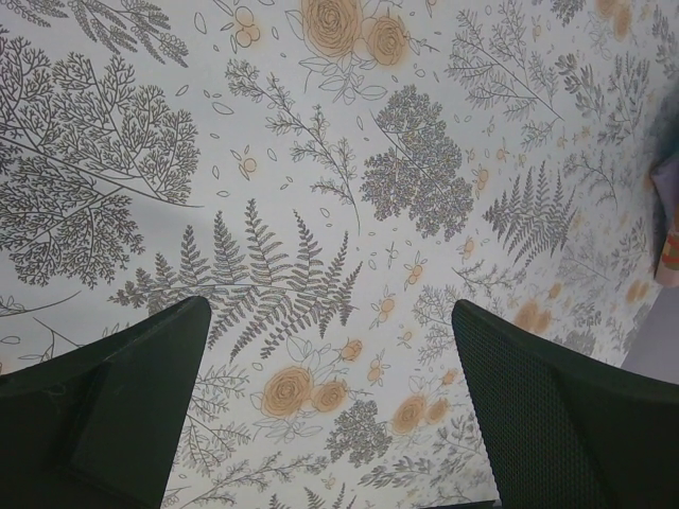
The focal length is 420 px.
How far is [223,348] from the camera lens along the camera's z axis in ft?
0.828

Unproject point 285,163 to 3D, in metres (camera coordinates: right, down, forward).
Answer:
(-0.026, -0.054, 0.238)

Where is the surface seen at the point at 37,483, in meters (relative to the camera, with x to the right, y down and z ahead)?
(-0.048, 0.037, 0.068)

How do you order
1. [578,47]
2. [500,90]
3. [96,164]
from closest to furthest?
[96,164]
[500,90]
[578,47]

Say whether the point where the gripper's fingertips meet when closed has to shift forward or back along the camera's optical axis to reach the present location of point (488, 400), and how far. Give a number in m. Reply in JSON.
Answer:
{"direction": "back", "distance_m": 0.035}

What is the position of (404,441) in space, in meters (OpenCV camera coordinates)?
(0.070, 0.174, 0.393)

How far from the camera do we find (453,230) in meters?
0.337

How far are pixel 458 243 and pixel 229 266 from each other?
0.197 meters

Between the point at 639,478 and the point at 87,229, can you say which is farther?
the point at 87,229

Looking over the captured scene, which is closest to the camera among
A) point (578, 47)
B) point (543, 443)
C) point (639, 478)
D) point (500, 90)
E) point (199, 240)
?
point (639, 478)

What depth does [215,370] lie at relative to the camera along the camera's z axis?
0.254 meters

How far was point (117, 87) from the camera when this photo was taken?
0.181 m

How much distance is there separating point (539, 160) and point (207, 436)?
0.353 meters

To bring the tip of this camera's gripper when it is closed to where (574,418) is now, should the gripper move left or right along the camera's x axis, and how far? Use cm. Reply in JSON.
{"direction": "right", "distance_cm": 4.5}

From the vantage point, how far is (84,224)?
0.626 feet

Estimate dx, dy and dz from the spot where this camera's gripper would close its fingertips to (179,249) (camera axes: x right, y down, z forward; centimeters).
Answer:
(-7.8, -2.3, 7.0)

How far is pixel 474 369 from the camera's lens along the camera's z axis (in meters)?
0.127

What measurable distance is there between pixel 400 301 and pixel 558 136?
218 millimetres

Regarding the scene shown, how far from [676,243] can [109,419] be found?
0.695m

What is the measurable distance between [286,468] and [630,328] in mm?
610

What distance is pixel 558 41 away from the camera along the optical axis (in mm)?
338

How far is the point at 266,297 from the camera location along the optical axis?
258 millimetres

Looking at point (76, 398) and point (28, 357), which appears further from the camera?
point (28, 357)

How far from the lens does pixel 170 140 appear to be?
20.0cm

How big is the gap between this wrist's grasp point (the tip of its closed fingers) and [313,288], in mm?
128

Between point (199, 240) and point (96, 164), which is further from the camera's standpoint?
point (199, 240)

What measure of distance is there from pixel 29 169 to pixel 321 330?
0.191 meters
